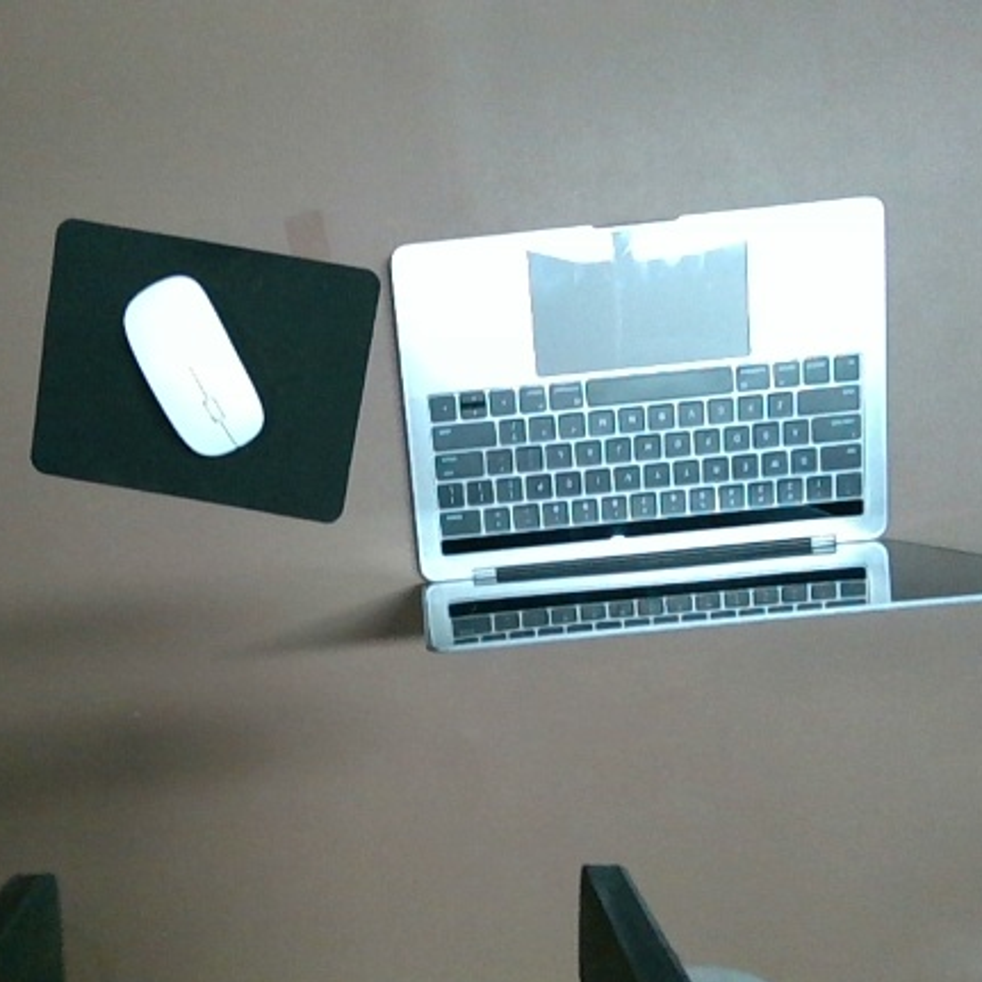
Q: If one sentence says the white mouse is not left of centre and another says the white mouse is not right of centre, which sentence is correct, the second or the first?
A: the second
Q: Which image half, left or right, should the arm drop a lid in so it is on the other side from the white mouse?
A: right
